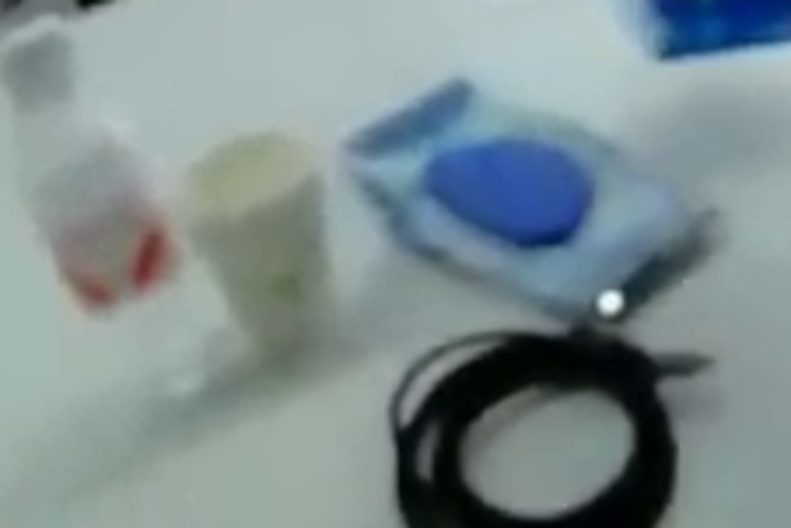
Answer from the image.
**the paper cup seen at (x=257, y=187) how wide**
About 0.056 metres.

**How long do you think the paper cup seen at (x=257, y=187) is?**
About 0.101 metres.

